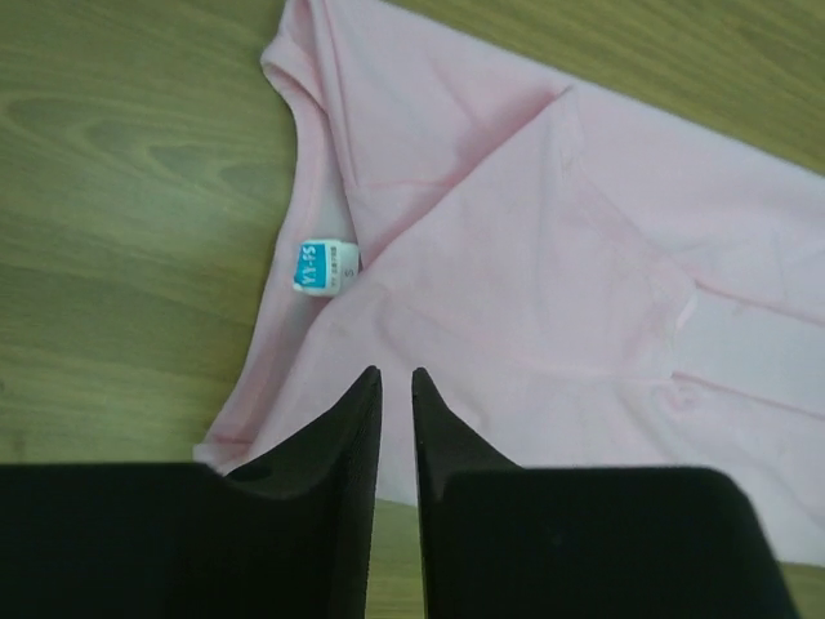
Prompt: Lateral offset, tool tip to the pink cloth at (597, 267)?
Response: Right: 10.7cm.

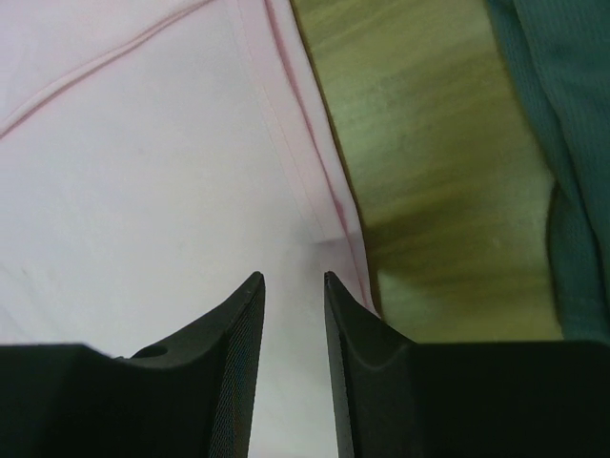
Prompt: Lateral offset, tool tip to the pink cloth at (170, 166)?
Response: Left: 6.2cm.

